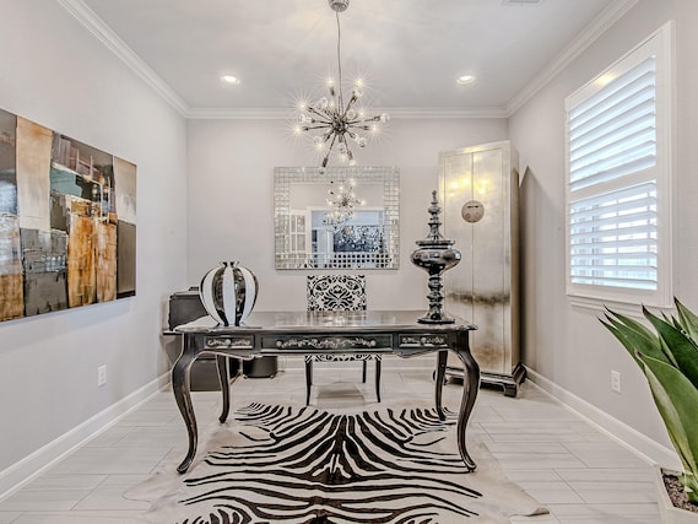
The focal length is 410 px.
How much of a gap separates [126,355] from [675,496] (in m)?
3.26

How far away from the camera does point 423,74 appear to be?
339cm

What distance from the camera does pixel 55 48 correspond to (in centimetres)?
232

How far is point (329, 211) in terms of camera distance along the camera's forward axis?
13.8ft

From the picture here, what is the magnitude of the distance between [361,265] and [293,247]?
28.6 inches

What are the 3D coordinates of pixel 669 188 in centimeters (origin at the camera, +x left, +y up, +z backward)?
(-164, 38, -207)

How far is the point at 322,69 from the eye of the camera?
3.30 meters

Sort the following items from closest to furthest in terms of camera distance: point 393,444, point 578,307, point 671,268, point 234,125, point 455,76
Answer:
point 671,268 < point 393,444 < point 578,307 < point 455,76 < point 234,125

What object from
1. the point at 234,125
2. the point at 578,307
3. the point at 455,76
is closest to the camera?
the point at 578,307

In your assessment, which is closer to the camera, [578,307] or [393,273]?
[578,307]

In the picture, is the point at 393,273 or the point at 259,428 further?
the point at 393,273

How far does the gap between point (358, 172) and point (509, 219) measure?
5.21ft

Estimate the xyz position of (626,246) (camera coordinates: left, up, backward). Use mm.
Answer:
(-1626, 93, -2365)

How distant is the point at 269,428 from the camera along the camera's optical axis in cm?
273

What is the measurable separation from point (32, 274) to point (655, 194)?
3289 millimetres

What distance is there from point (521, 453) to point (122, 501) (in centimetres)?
211

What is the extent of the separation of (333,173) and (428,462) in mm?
2900

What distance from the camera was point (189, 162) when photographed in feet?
13.9

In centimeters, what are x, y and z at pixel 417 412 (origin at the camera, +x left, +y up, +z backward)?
(-51, -111, -299)

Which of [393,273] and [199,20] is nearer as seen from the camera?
[199,20]

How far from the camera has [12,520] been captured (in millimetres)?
1784

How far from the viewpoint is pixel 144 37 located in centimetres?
282

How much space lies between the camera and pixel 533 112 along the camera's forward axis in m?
3.64
